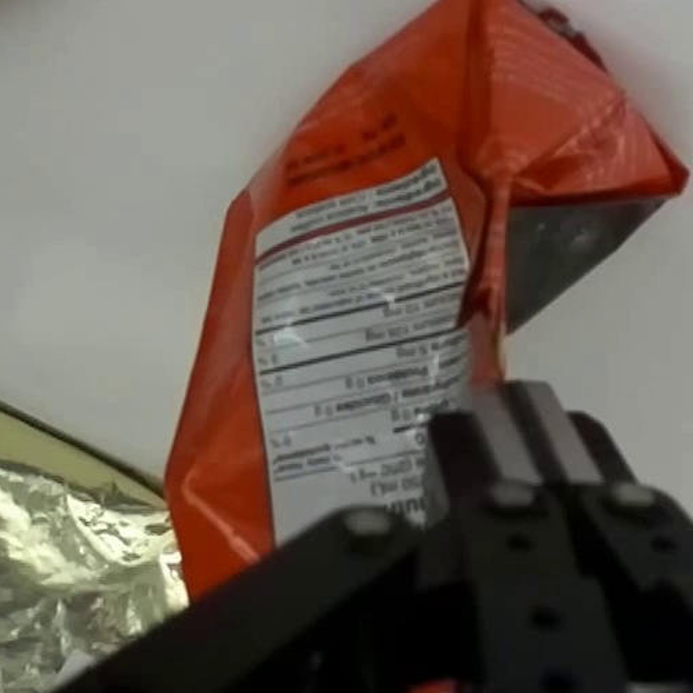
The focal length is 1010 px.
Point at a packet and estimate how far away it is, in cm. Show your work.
Position in the image: (479, 126)
Edge pixels: (182, 546), (580, 38)
Span in the image = √((580 − 182)² + (546 − 38)²) = 645 px
Physical span ≈ 12.3 cm
Distance = focal length × physical span ÷ span in the image = 1010 × 12.3 ÷ 645 = 19.3 cm
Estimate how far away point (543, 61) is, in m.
0.187
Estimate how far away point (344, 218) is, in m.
0.200
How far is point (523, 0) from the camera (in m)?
0.211
